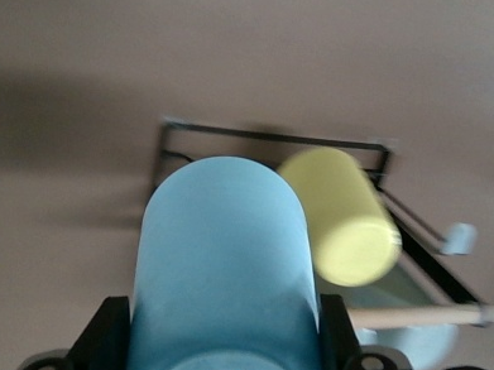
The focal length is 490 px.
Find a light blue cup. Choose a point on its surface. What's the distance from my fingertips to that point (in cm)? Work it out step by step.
Where the fingertips would meet: at (224, 316), depth ≈ 16.4 cm
Light blue cup: at (224, 354), depth ≈ 11.9 cm
Forward = object depth − fingertip depth = 11.9 − 16.4 = -4.5 cm
Right of the fingertips ≈ 0.3 cm
Down from the fingertips ≈ -0.8 cm
Total distance = √(forward² + right² + down²) = √((-4.5)² + 0.3² + (-0.8)²) = 4.6 cm
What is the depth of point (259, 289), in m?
0.136
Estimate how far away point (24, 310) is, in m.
0.438
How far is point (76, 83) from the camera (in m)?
0.378
